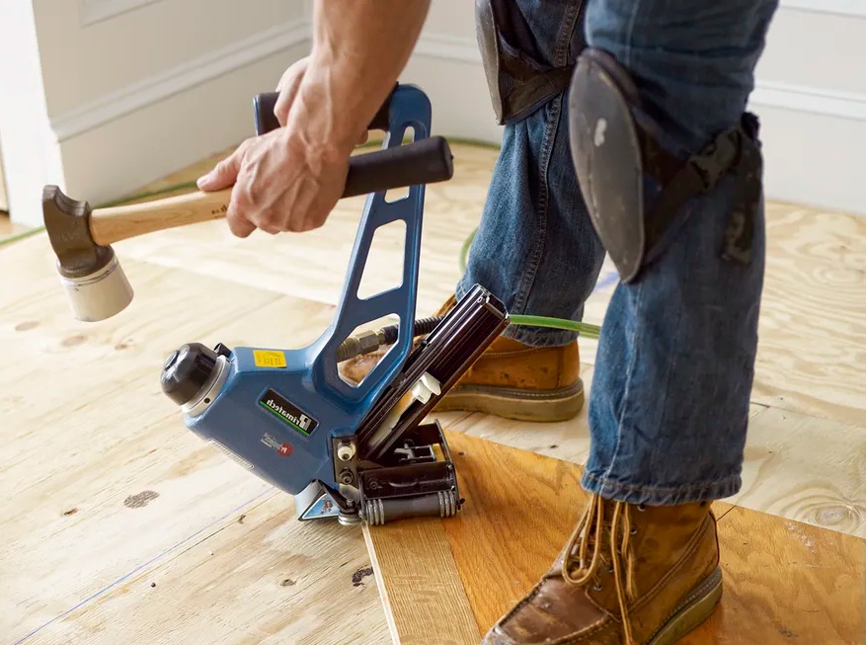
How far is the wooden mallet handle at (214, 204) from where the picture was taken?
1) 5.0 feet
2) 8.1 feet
1

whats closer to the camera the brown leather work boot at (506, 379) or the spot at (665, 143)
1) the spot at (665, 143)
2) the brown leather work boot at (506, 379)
1

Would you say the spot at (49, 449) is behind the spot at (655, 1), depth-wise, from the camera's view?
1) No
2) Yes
2

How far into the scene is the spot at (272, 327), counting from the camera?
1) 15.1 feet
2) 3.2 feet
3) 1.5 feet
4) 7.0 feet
4

